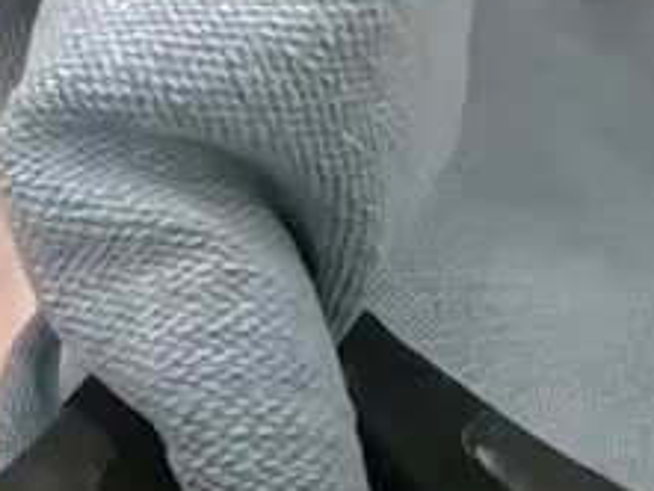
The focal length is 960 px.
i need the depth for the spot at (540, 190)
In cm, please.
Depth: 29.8 cm.
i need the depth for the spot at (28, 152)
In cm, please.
Depth: 7.3 cm.
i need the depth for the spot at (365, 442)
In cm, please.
Depth: 7.4 cm.
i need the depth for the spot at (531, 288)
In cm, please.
Depth: 29.1 cm.
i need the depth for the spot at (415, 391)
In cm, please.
Depth: 8.2 cm.
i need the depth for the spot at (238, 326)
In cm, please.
Depth: 7.2 cm.
